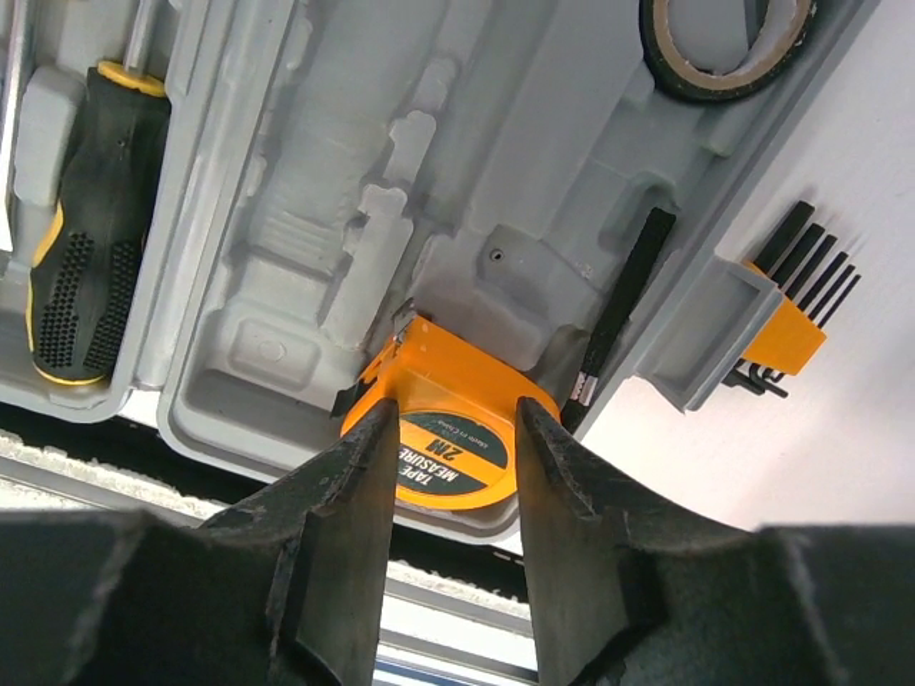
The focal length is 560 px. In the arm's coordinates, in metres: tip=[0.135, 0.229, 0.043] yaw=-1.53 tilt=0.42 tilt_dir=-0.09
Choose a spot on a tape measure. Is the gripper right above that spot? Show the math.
Tape measure: at (455, 393)
Going straight down, the gripper lands at: (455, 405)
Offset right in the picture ≈ 0.000 m
Offset up in the picture ≈ 0.004 m
Picture right, in the arm's axes = (cos(yaw), sin(yaw)) = (cos(-1.53), sin(-1.53)) = (0.041, -0.999)
Picture up, in the arm's axes = (-sin(yaw), cos(yaw)) = (0.999, 0.041)
Move = offset right * picture right + offset up * picture up = 0.000 * (0.041, -0.999) + 0.004 * (0.999, 0.041) = (0.004, 0.000) m
Goal = tip + move = (0.135, 0.229) + (0.004, 0.000) = (0.139, 0.229) m
Distance to move = sqrt(0.004^2 + 0.000^2) = 0.004 m
Lined up (within 0.02 m)? 0.004 < 0.02, so yes
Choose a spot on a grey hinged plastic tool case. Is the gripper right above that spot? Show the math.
Grey hinged plastic tool case: at (468, 157)
Going straight down, the gripper lands at: (455, 405)
Offset right in the picture ≈ 0.005 m
Offset up in the picture ≈ 0.060 m
Picture right, in the arm's axes = (cos(yaw), sin(yaw)) = (cos(-1.53), sin(-1.53)) = (0.041, -0.999)
Picture up, in the arm's axes = (-sin(yaw), cos(yaw)) = (0.999, 0.041)
Move = offset right * picture right + offset up * picture up = 0.005 * (0.041, -0.999) + 0.060 * (0.999, 0.041) = (0.060, -0.003) m
Goal = tip + move = (0.135, 0.229) + (0.060, -0.003) = (0.195, 0.226) m
Distance to move = sqrt(0.060^2 + (-0.003)^2) = 0.060 m
Lined up (within 0.02 m)? 0.060 >= 0.02, so no
